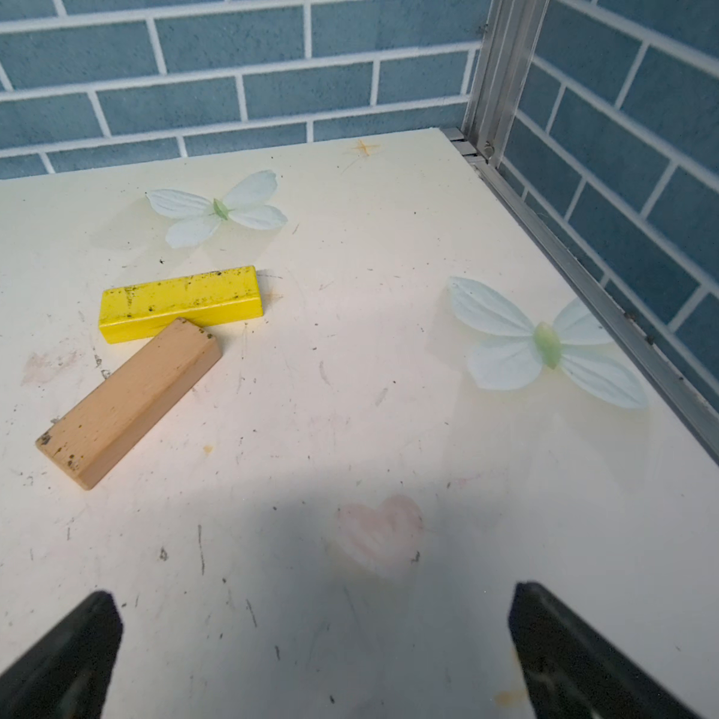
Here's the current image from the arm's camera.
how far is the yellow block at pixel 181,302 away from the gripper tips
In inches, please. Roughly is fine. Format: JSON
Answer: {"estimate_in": 7}
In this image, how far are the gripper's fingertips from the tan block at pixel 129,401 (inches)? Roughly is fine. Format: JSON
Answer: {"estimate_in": 5}
